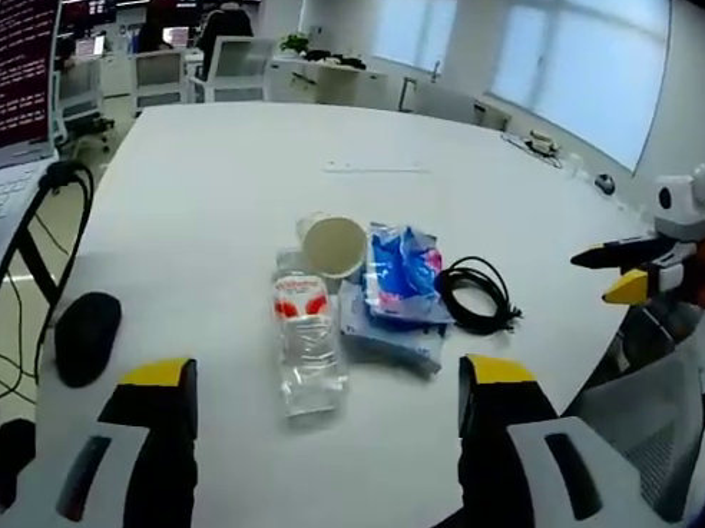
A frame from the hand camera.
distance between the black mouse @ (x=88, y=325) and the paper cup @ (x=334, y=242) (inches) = 10.5
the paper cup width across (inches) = 2.8
